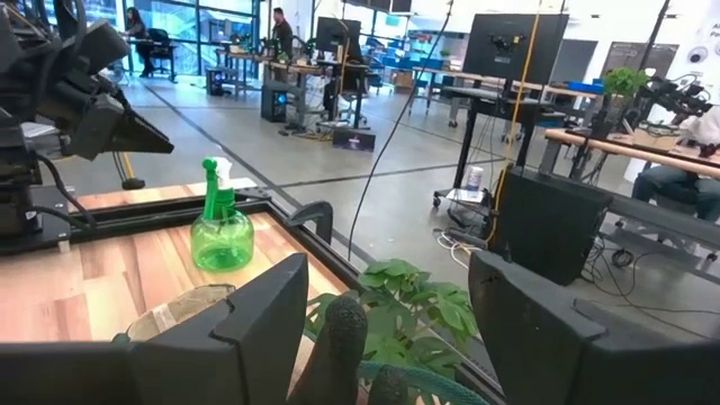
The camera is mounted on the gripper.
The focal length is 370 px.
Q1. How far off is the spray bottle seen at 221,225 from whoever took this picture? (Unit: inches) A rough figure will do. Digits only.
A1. 20

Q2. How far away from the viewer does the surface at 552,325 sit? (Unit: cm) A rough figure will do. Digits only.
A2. 7

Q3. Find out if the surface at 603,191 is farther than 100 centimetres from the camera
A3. Yes.

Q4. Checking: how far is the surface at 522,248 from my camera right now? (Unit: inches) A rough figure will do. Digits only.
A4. 88

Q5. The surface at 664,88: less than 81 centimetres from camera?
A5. No.

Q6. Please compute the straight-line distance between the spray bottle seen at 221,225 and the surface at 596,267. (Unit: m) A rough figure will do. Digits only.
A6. 2.66

